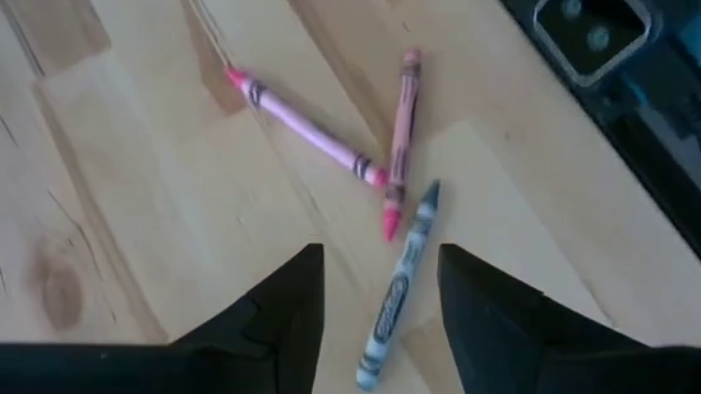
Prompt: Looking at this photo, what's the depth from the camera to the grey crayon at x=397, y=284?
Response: 17.7 cm

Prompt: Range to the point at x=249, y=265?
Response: 18.1 cm

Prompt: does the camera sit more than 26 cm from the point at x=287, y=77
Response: no

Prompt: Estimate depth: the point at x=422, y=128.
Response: 19.7 cm

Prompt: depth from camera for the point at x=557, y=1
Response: 18.0 cm

